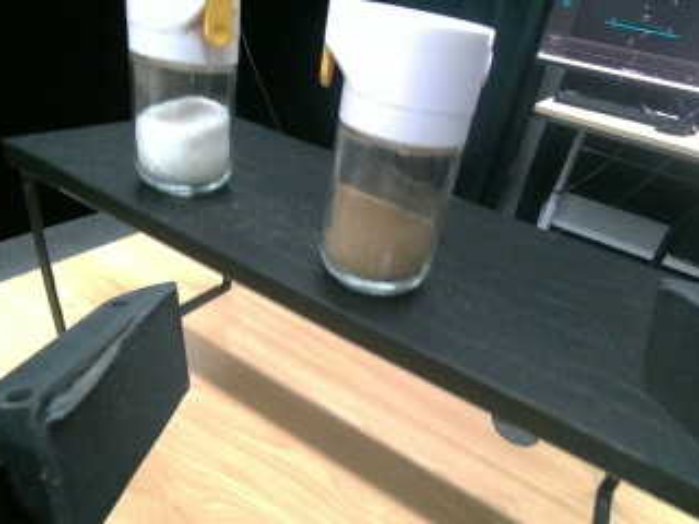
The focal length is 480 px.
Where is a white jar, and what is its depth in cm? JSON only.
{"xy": [182, 121], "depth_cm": 26.4}
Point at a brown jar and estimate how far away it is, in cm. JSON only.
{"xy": [394, 206], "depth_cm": 19.8}
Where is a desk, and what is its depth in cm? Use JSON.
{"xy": [695, 143], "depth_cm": 135.3}
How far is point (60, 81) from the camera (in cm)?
127.2
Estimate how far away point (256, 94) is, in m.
1.564
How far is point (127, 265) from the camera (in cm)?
53.7
